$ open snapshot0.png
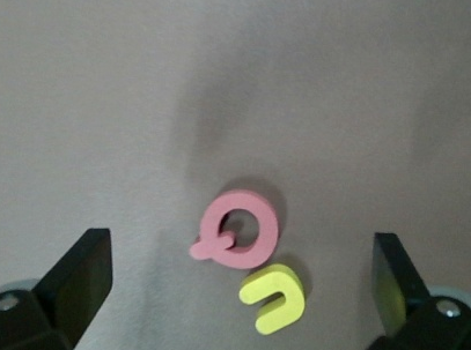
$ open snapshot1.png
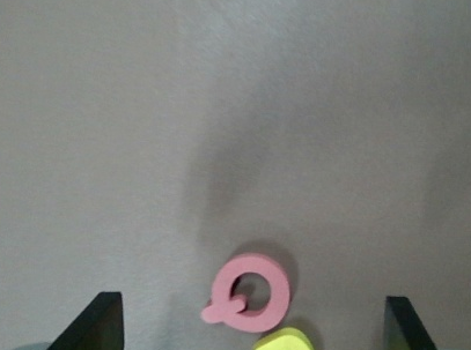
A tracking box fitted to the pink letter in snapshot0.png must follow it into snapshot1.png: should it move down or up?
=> down
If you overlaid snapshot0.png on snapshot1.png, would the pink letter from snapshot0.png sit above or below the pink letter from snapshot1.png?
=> above
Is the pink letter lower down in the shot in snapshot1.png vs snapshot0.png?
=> yes
